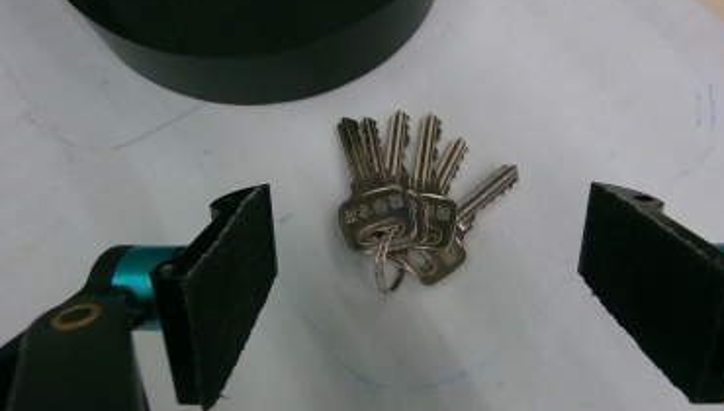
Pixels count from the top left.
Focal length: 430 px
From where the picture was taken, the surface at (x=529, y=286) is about 141 millimeters away.
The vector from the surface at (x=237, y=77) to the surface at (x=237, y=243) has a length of 75 millimeters.
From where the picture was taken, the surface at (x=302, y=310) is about 140 millimeters away.
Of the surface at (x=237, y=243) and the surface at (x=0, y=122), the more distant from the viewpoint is the surface at (x=0, y=122).
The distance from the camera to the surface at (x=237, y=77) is 140 millimeters.
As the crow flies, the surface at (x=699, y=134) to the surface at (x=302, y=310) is 162 millimeters.
